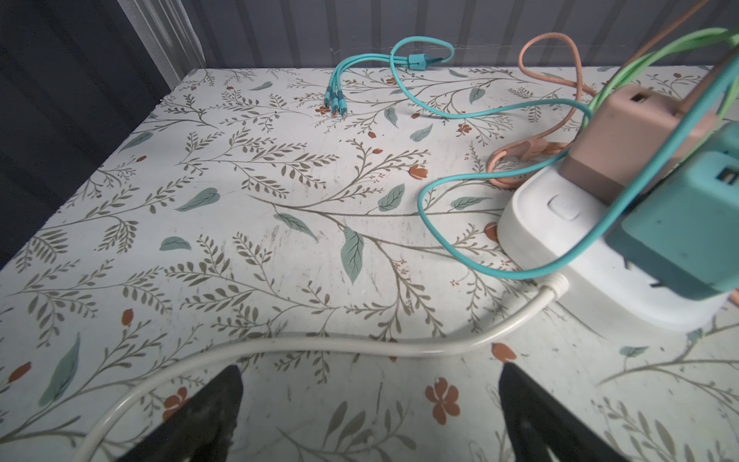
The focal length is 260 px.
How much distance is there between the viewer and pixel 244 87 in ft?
1.001

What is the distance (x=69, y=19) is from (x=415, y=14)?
1.167ft

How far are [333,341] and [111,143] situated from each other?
1.074 feet

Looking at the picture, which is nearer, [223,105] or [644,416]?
[644,416]

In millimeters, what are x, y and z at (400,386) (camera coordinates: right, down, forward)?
(15, 72, 128)

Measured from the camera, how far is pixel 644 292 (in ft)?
0.390

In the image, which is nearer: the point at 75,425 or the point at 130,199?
the point at 75,425

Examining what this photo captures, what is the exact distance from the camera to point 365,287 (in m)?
0.159

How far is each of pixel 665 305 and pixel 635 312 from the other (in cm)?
1.3

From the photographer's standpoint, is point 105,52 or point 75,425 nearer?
point 75,425

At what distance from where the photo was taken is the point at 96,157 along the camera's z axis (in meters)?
0.264

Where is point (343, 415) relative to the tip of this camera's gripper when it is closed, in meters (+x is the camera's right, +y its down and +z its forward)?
(-0.011, 0.031, 0.028)

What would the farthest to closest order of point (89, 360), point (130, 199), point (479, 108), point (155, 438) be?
point (479, 108)
point (130, 199)
point (89, 360)
point (155, 438)

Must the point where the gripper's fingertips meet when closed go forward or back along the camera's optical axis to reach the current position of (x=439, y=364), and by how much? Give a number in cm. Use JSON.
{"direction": "forward", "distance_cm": 4.0}

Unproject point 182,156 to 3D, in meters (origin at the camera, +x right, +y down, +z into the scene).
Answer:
(-0.172, -0.063, 0.237)

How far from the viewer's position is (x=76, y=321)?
15.3 centimetres

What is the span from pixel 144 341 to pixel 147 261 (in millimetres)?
54

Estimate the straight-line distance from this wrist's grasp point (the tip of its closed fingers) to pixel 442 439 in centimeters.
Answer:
5.4

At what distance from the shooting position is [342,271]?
0.166m

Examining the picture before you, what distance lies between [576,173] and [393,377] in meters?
0.152

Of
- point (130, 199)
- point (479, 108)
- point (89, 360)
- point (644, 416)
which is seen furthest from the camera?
point (479, 108)

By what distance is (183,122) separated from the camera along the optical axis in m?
0.269

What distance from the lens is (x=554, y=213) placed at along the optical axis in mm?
148

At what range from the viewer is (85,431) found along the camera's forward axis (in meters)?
0.122

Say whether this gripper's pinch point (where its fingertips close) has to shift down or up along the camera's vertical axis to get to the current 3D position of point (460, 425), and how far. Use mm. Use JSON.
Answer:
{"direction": "down", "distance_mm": 33}

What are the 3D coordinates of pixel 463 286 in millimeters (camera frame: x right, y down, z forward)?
(57, 32, 157)

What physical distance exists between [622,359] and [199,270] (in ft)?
0.807
